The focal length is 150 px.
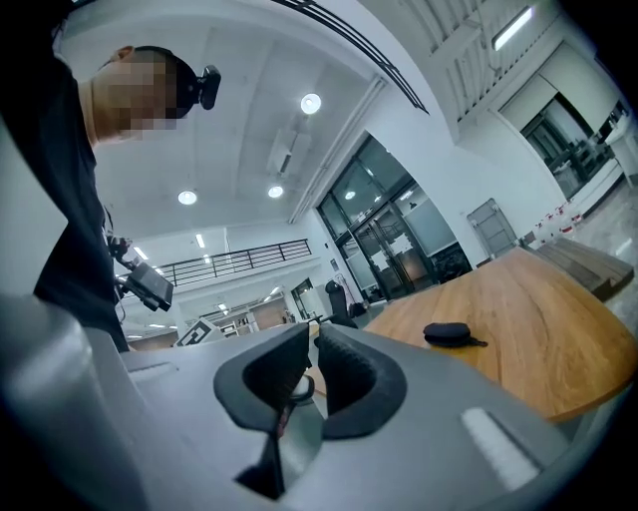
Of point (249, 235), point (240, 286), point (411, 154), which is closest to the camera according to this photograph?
point (411, 154)

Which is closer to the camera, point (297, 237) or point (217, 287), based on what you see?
point (217, 287)

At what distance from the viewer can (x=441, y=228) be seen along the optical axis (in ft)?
9.348

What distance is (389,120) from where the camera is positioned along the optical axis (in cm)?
283.9

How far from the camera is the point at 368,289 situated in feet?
16.164

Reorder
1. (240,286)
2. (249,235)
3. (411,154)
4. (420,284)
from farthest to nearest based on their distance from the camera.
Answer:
(249,235)
(240,286)
(420,284)
(411,154)

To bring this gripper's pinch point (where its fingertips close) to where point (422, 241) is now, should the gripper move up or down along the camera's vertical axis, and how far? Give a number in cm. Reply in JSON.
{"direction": "up", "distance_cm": 26.6}

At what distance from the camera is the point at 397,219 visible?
3710mm

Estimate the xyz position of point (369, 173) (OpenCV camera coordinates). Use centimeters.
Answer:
(163.1, -230.7, 412.0)

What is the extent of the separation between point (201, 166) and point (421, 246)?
21.217 feet

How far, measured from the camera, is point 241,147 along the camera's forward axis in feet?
12.100

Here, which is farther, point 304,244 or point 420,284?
point 304,244

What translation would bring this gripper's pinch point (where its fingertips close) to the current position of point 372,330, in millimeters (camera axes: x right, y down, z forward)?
(347, 433, 697)

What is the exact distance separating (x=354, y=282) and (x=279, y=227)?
3.850 metres

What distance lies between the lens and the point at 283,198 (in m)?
6.163

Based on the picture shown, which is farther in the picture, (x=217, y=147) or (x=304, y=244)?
(x=304, y=244)

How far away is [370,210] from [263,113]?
13.376ft

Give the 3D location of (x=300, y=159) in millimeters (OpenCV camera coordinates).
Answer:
(-510, -3127, 4744)

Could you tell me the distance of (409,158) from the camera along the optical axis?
9.188ft

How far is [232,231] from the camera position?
5430 millimetres

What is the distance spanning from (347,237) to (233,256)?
13.282 ft

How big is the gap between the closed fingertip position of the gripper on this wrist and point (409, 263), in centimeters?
436.5

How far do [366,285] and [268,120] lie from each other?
19.602ft

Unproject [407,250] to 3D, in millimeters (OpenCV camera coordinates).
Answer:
(2444, 12, 3642)

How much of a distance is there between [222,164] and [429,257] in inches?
249.18

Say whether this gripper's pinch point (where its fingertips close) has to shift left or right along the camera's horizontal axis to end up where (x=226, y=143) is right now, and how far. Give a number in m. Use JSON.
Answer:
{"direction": "left", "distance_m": 2.486}

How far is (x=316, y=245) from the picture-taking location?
6.115 metres
